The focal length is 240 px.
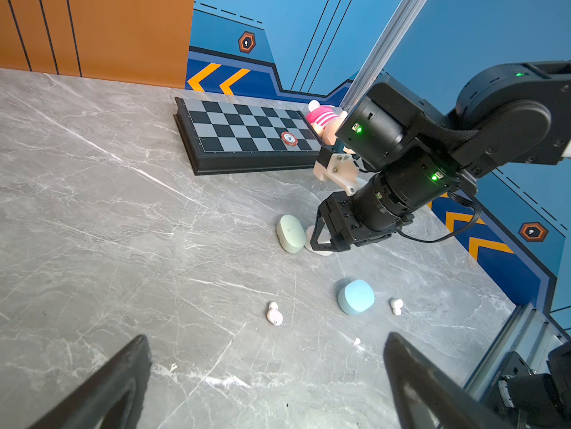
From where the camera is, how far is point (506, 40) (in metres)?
0.59

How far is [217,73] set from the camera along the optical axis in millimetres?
581

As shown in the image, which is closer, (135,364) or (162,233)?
(135,364)

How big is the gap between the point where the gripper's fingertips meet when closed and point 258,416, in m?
0.22

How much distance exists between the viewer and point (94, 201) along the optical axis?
305 millimetres

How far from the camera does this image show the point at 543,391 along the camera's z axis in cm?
37.1

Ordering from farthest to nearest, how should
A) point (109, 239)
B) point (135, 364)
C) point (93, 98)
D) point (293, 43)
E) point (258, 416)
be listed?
point (293, 43)
point (93, 98)
point (109, 239)
point (258, 416)
point (135, 364)

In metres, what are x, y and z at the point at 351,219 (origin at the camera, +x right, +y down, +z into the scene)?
(0.081, 0.006, 0.310)

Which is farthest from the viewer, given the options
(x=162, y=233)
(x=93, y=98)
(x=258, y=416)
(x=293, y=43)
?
(x=293, y=43)

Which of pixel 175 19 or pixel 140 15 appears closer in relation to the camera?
pixel 140 15

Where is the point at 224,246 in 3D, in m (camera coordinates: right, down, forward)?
(-0.092, 0.044, 0.351)

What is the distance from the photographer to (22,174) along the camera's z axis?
0.928 ft

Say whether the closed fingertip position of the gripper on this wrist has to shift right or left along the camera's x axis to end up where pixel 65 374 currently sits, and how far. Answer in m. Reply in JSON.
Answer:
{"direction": "left", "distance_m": 0.193}

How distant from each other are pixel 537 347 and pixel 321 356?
20.20 inches

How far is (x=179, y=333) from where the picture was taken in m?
0.27

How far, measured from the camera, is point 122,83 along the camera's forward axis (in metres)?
0.46

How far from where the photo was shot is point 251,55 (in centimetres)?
59.3

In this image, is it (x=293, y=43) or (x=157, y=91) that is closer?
(x=157, y=91)

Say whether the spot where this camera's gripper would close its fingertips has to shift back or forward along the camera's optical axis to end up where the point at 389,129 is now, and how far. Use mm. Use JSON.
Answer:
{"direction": "forward", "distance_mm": 143}

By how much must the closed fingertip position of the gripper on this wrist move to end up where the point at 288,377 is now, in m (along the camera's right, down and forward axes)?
(0.011, 0.132, 0.197)

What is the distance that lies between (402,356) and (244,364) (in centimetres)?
23.6

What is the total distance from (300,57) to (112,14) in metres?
0.45

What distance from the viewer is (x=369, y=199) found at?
0.30 m

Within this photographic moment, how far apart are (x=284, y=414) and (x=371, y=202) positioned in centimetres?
24.4

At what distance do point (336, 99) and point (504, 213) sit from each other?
1.906 feet

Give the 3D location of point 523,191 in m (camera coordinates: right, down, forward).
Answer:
(0.556, -0.051, 0.606)

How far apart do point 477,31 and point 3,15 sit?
3.168 feet
